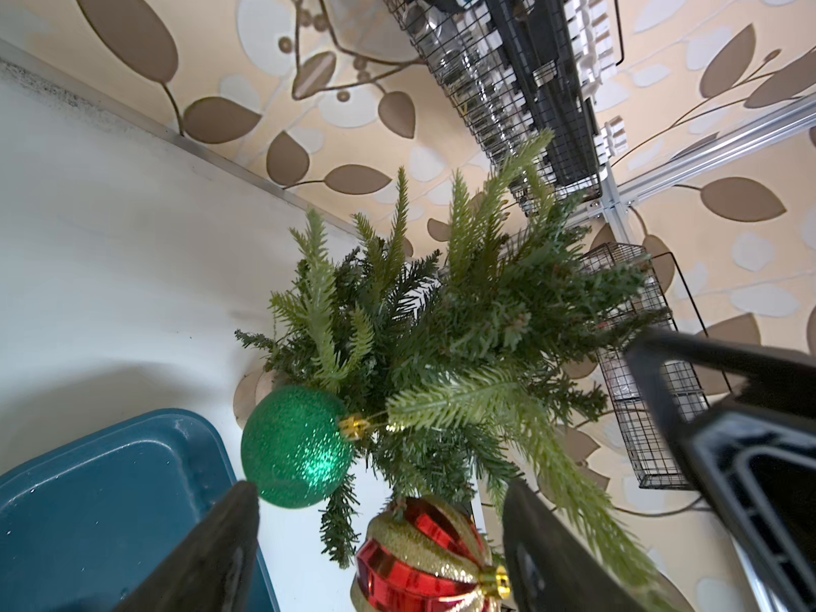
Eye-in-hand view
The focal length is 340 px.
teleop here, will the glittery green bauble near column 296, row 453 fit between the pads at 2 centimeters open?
no

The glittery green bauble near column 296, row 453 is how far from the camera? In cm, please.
approximately 15.7 centimeters

